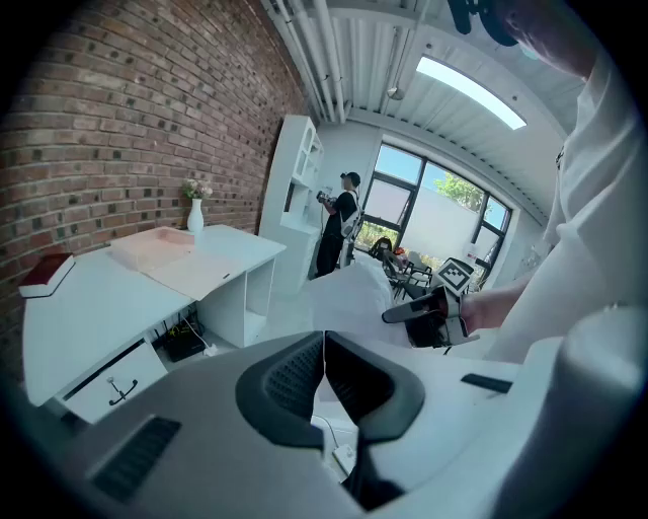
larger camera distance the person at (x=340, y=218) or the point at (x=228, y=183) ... the person at (x=340, y=218)
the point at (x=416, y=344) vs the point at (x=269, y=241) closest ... the point at (x=416, y=344)
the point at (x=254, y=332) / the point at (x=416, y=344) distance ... 1.22 m
